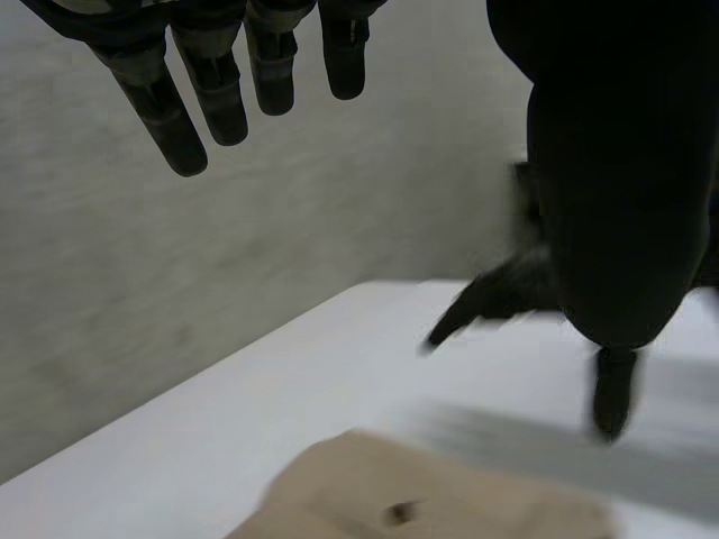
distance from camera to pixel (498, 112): 157.2 centimetres
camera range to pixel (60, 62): 58.4 centimetres
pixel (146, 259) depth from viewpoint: 67.6 centimetres
